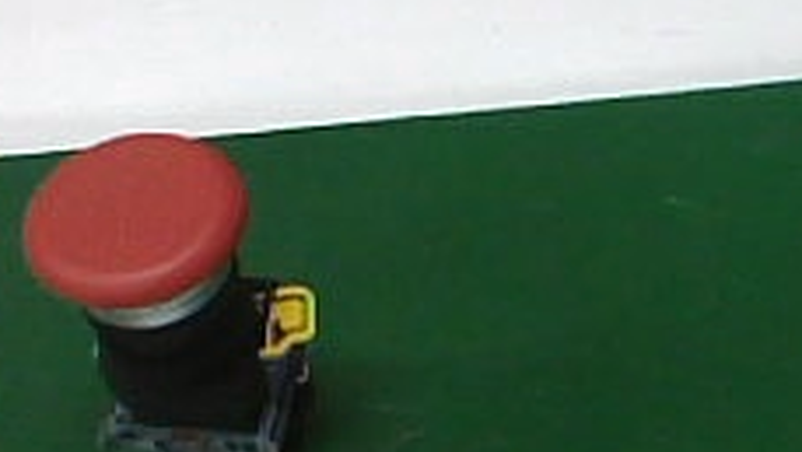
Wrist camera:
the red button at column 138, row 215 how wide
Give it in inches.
That'd be about 1.5 inches.
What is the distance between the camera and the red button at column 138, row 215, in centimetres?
It's roughly 30.6 centimetres from the lens.
